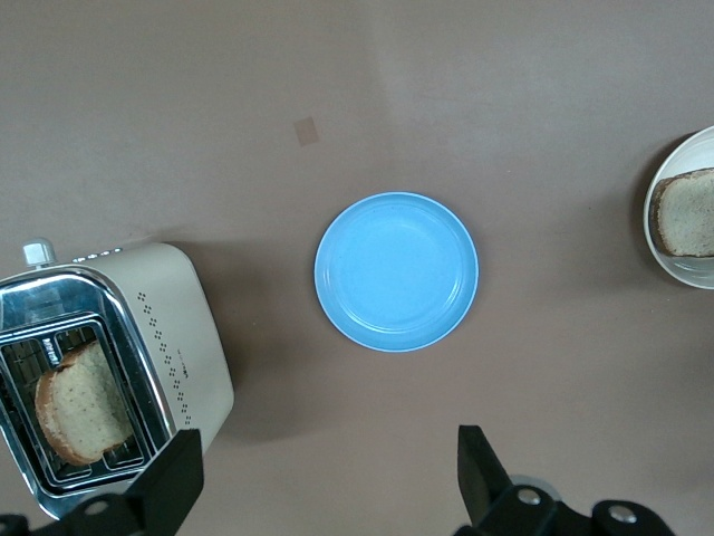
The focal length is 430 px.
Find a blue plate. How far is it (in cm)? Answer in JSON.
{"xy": [396, 271], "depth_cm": 54.3}
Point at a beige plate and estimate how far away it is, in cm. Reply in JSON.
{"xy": [678, 269], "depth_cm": 53.1}
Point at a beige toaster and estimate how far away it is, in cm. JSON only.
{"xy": [169, 324], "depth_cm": 43.5}
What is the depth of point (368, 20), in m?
0.491
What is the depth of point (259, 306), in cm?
56.0
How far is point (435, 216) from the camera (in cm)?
52.2
